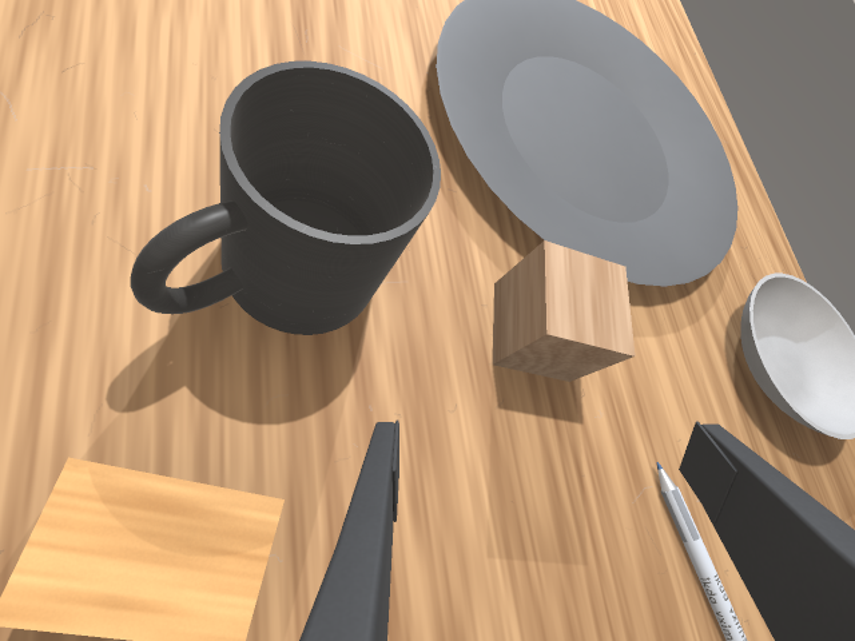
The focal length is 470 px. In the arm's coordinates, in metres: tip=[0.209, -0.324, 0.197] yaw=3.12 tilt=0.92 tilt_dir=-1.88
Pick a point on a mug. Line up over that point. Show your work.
Mug: at (314, 175)
Where the gripper would land if lowered vertically: (393, 478)
Offset right in the image ≈ -0.051 m
Offset up in the image ≈ 0.132 m
Image right, in the arm's axes = (cos(yaw), sin(yaw)) = (cos(3.12), sin(3.12)) = (-1.000, 0.022)
Image up, in the arm's axes = (-sin(yaw), cos(yaw)) = (-0.022, -1.000)
Move = offset right × image right + offset up × image up = -0.051 × (-1.000, 0.022) + 0.132 × (-0.022, -1.000) = (0.048, -0.133) m
New position = tip + move = (0.209, -0.324) + (0.048, -0.133) = (0.257, -0.457) m
Length of the move = √(0.048² + (-0.133)²) = 0.141 m
Lined up to begin with (within 0.02 m)? 0.141 ≥ 0.02, so no
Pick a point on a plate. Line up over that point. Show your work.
Plate: at (588, 136)
Where the gripper would land if lowered vertically: (393, 478)
Offset right in the image ≈ 0.144 m
Offset up in the image ≈ 0.244 m
Image right, in the arm's axes = (cos(yaw), sin(yaw)) = (cos(3.12), sin(3.12)) = (-1.000, 0.022)
Image up, in the arm's axes = (-sin(yaw), cos(yaw)) = (-0.022, -1.000)
Move = offset right × image right + offset up × image up = 0.144 × (-1.000, 0.022) + 0.244 × (-0.022, -1.000) = (-0.149, -0.241) m
New position = tip + move = (0.209, -0.324) + (-0.149, -0.241) = (0.060, -0.565) m
Length of the move = √((-0.149)² + (-0.241)²) = 0.283 m
Lined up to begin with (within 0.02 m)? 0.283 ≥ 0.02, so no
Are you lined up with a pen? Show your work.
Pen: at (700, 558)
Where the gripper would land if lowered vertically: (393, 478)
Offset right in the image ≈ 0.168 m
Offset up in the image ≈ -0.036 m
Image right, in the arm's axes = (cos(yaw), sin(yaw)) = (cos(3.12), sin(3.12)) = (-1.000, 0.022)
Image up, in the arm's axes = (-sin(yaw), cos(yaw)) = (-0.022, -1.000)
Move = offset right × image right + offset up × image up = 0.168 × (-1.000, 0.022) + (-0.036) × (-0.022, -1.000) = (-0.167, 0.040) m
New position = tip + move = (0.209, -0.324) + (-0.167, 0.040) = (0.042, -0.284) m
Length of the move = √((-0.167)² + 0.040²) = 0.172 m
Lined up (within 0.02 m)? 0.172 ≥ 0.02, so no
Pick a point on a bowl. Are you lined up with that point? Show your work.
Bowl: at (800, 354)
Where the gripper would land if lowered vertically: (393, 478)
Offset right in the image ≈ 0.314 m
Offset up in the image ≈ 0.096 m
Image right, in the arm's axes = (cos(yaw), sin(yaw)) = (cos(3.12), sin(3.12)) = (-1.000, 0.022)
Image up, in the arm's axes = (-sin(yaw), cos(yaw)) = (-0.022, -1.000)
Move = offset right × image right + offset up × image up = 0.314 × (-1.000, 0.022) + 0.096 × (-0.022, -1.000) = (-0.316, -0.089) m
New position = tip + move = (0.209, -0.324) + (-0.316, -0.089) = (-0.107, -0.413) m
Length of the move = √((-0.316)² + (-0.089)²) = 0.328 m
Lined up (within 0.02 m)? 0.328 ≥ 0.02, so no
